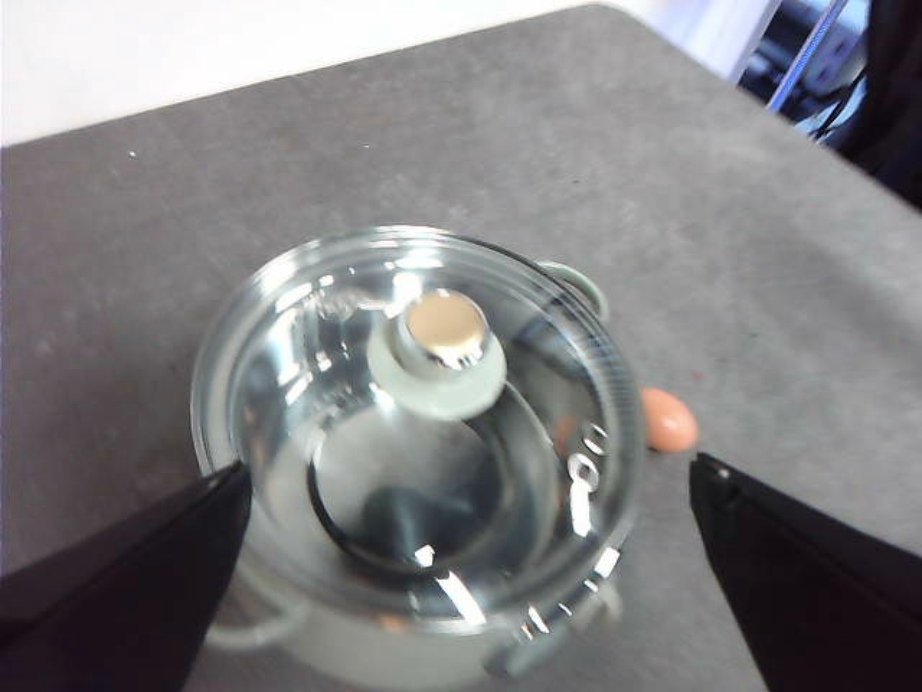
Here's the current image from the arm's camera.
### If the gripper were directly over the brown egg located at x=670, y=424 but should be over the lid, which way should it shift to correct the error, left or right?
Left

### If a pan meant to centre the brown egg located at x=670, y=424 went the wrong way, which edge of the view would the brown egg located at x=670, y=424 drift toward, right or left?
Right

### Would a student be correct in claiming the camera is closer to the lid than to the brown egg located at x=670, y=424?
Yes

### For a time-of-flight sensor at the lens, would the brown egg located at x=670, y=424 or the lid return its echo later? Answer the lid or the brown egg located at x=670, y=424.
The brown egg

